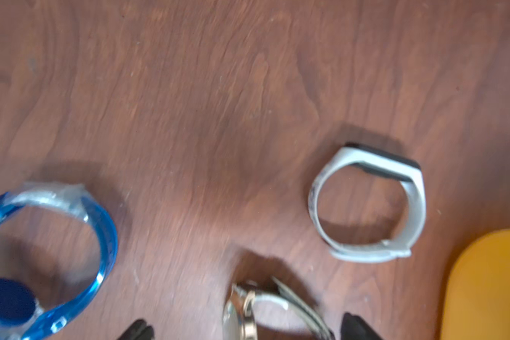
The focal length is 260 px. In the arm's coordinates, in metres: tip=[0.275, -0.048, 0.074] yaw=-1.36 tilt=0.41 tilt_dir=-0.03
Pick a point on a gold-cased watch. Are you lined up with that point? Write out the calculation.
Gold-cased watch: at (242, 336)
Where the gripper would land: (241, 257)
Gap right in the picture ≈ -0.001 m
Gap up in the picture ≈ -0.027 m
Picture right, in the arm's axes = (cos(yaw), sin(yaw)) = (cos(-1.36), sin(-1.36)) = (0.209, -0.978)
Picture up, in the arm's axes = (-sin(yaw), cos(yaw)) = (0.978, 0.209)
Move = gap right · picture right + gap up · picture up = -0.001 · (0.209, -0.978) + (-0.027) · (0.978, 0.209) = (-0.027, -0.005) m
Target = tip + move = (0.275, -0.048) + (-0.027, -0.005) = (0.248, -0.053) m
Length of the move = √((-0.027)² + (-0.005)²) = 0.027 m
Lined up (within 0.02 m)? 0.027 ≥ 0.02, so no
